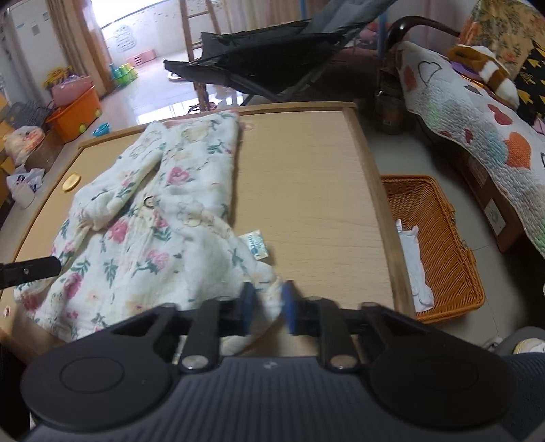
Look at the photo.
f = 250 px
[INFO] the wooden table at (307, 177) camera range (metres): 0.239
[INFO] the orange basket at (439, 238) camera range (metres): 0.552
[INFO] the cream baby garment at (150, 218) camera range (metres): 0.217
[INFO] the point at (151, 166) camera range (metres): 0.248
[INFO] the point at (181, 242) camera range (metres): 0.183
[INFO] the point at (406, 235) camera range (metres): 0.670
